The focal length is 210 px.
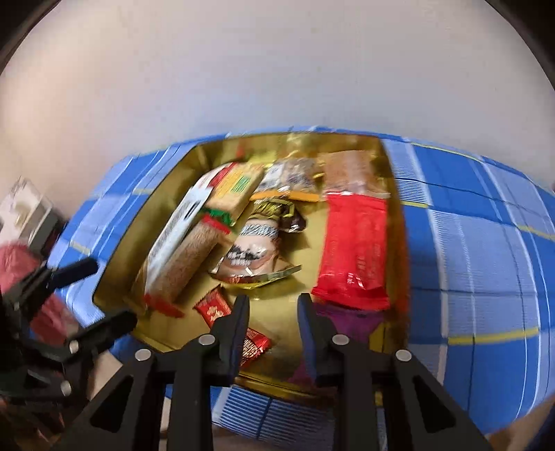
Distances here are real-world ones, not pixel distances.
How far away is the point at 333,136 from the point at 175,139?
0.441 m

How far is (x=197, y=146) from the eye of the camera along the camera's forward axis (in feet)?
0.981

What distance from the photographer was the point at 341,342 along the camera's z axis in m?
0.075

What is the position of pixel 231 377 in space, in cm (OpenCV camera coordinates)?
(-1.5, 5.0, 6.6)

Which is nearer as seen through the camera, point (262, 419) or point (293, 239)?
point (262, 419)

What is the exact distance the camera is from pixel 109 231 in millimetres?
312

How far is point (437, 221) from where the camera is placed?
191mm

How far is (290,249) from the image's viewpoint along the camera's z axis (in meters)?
0.211

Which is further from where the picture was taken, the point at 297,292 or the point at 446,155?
the point at 446,155

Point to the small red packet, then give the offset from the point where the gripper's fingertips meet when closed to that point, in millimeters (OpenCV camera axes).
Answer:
(217, 311), offset (-47, 20, 36)

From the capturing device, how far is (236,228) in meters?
0.245

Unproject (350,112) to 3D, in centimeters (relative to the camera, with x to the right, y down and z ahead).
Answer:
(14.8, -24.7, 33.6)

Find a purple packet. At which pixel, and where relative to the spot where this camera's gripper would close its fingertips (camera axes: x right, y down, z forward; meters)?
(350, 321), offset (0.053, 0.019, 0.006)

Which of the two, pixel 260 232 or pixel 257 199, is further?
pixel 257 199

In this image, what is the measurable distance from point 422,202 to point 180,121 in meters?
0.533

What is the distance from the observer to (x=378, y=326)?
5.13 inches

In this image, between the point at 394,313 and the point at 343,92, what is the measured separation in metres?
0.373

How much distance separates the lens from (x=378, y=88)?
0.902ft

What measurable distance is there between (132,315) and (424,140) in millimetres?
475
